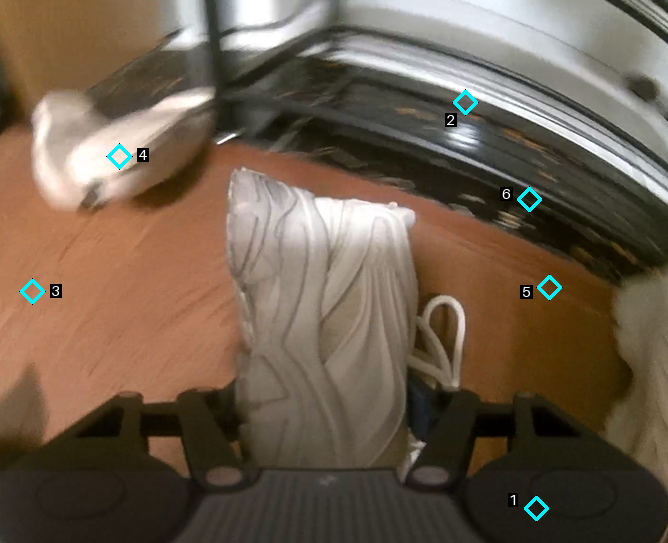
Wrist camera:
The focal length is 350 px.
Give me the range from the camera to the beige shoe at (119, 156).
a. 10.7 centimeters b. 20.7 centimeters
b.
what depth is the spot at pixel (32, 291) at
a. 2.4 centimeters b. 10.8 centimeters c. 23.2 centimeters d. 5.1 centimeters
c.
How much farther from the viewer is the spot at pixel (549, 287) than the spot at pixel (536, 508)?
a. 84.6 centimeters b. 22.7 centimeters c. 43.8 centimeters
b.
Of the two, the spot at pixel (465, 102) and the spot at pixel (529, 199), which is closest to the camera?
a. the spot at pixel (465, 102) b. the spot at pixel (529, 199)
b.
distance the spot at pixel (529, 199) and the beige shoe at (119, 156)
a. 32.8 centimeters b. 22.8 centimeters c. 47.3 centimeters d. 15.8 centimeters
a.
